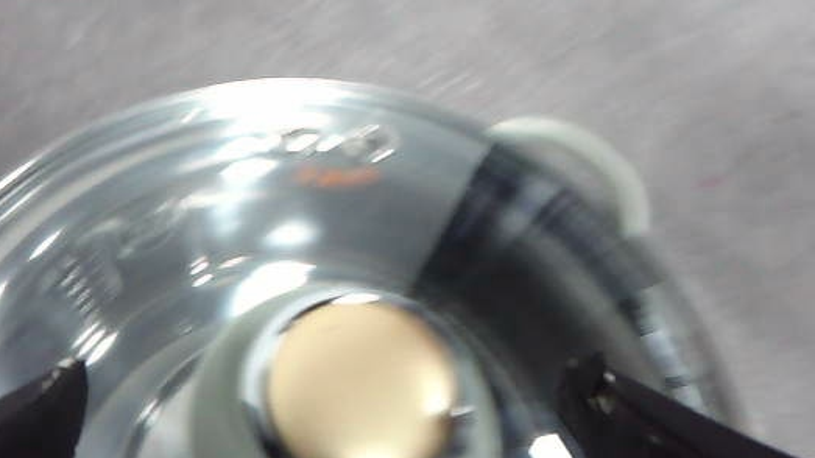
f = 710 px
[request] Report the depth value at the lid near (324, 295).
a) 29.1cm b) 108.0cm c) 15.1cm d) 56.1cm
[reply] c) 15.1cm
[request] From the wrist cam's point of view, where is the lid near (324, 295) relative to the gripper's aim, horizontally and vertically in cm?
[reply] Left: 0.1cm, up: 0.7cm.
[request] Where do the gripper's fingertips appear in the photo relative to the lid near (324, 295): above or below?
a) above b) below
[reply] b) below
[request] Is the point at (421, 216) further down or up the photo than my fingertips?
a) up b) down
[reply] a) up
